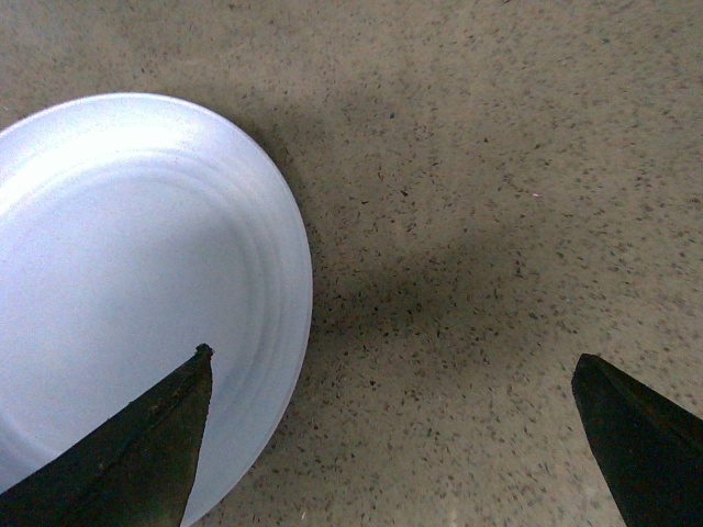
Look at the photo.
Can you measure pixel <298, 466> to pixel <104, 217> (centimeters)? 16.0cm
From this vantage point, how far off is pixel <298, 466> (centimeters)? 19.4cm
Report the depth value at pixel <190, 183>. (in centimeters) 22.3cm
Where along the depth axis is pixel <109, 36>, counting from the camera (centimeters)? 27.8cm
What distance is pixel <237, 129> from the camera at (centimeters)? 21.6cm
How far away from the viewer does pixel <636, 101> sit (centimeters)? 22.3cm
